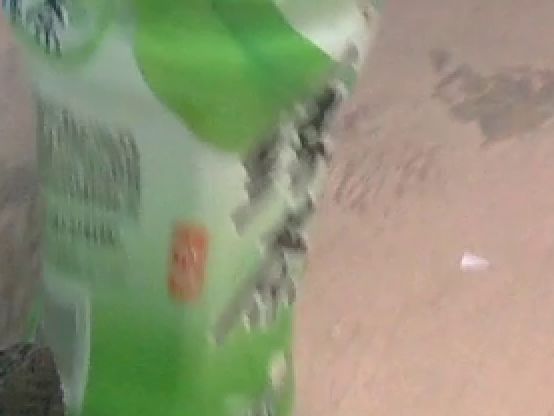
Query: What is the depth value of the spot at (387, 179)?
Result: 42.6 centimeters.
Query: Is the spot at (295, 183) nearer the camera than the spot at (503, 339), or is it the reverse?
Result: The spot at (295, 183).
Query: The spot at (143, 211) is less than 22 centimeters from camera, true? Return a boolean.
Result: True
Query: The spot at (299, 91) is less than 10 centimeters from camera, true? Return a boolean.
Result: False
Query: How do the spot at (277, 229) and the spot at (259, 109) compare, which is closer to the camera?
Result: The spot at (259, 109).
